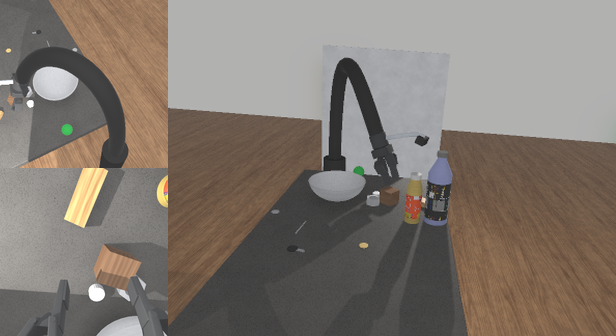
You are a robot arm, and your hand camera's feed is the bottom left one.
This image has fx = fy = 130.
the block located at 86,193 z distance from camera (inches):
6
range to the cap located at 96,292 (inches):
8
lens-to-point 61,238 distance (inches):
7
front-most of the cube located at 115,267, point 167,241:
cube located at 115,267
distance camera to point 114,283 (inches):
6
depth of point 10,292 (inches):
8
